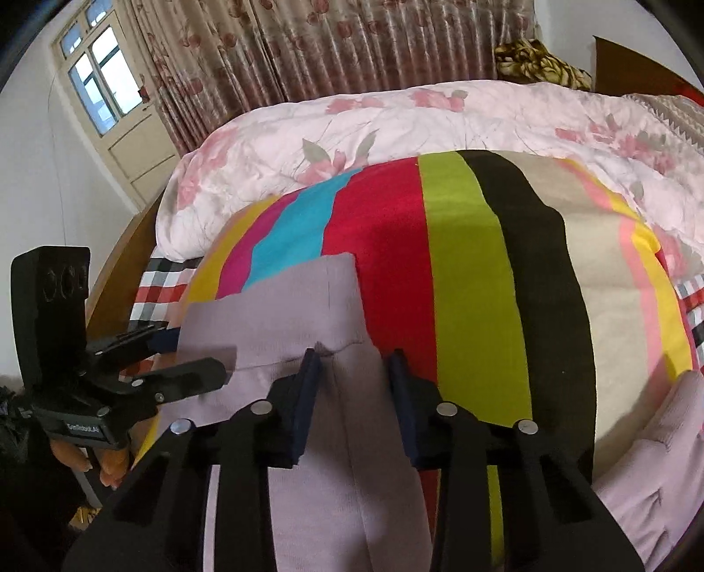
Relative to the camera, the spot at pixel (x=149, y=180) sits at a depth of 1711 millimeters.
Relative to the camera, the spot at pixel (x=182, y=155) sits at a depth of 1479 millimeters.
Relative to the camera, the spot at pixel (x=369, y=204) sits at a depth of 199 millimeters.
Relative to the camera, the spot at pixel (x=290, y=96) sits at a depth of 1254 millimeters.
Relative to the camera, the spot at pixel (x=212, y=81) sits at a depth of 1085 millimeters.
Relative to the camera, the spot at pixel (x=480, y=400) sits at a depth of 105 millimeters.
